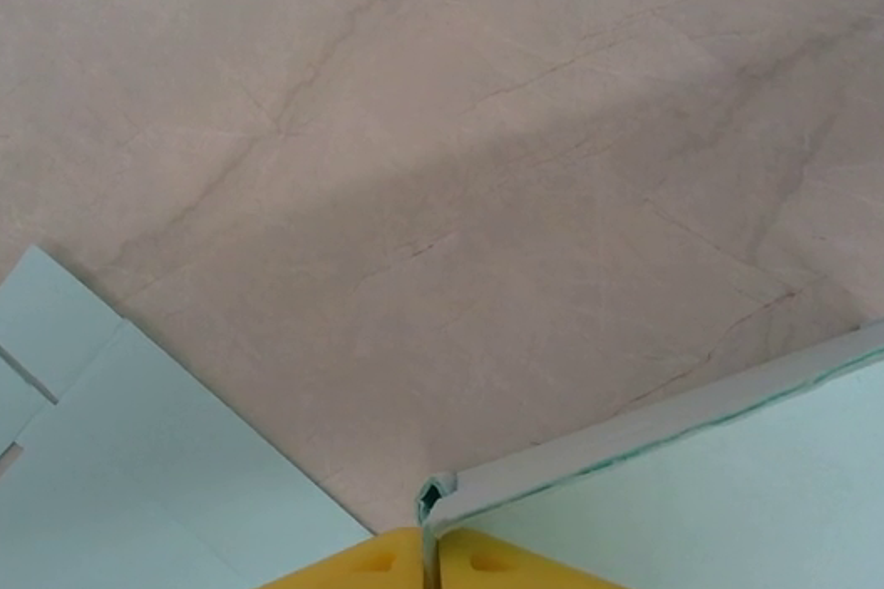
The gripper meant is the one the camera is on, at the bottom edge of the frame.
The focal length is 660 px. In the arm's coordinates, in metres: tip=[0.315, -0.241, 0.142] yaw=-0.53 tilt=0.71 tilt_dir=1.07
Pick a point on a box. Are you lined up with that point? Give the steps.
Box: at (739, 497)
Where the gripper would land if lowered vertically: (439, 519)
Gap right in the image ≈ 0.048 m
Gap up in the image ≈ 0.009 m
Image right, in the arm's axes = (cos(yaw), sin(yaw)) = (cos(-0.53), sin(-0.53)) = (0.863, -0.506)
Image up, in the arm's axes = (-sin(yaw), cos(yaw)) = (0.506, 0.863)
Move = gap right * image right + gap up * image up = 0.048 * (0.863, -0.506) + 0.009 * (0.506, 0.863) = (0.046, -0.017) m
Goal = tip + move = (0.315, -0.241) + (0.046, -0.017) = (0.361, -0.258) m
Length of the move = sqrt(0.046^2 + (-0.017)^2) = 0.049 m
Lined up (within 0.02 m)? 0.049 >= 0.02, so no
